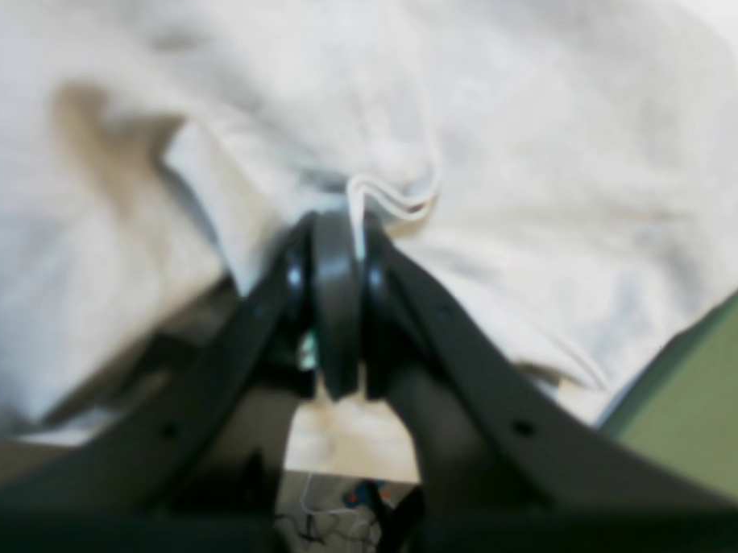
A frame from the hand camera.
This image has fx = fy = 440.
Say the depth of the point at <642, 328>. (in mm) roughly 151 mm
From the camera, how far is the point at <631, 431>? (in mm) roughly 201 mm
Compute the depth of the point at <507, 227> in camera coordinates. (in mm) roughly 133 mm
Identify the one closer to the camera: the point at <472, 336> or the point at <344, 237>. the point at <472, 336>
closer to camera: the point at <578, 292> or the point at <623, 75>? the point at <623, 75>
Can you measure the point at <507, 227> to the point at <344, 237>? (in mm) roughly 57 mm
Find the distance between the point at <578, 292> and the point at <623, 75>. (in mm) roughly 65 mm
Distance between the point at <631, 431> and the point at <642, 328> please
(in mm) roughly 77 mm
